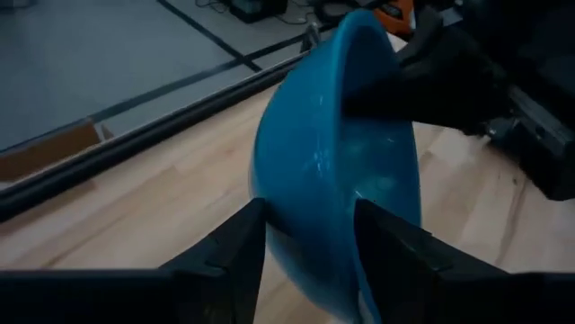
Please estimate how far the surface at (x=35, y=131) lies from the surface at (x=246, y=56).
132.7cm.
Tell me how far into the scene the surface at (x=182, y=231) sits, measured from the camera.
29.2cm.
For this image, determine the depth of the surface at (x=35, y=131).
136.4cm.
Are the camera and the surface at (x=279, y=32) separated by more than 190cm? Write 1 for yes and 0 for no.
1
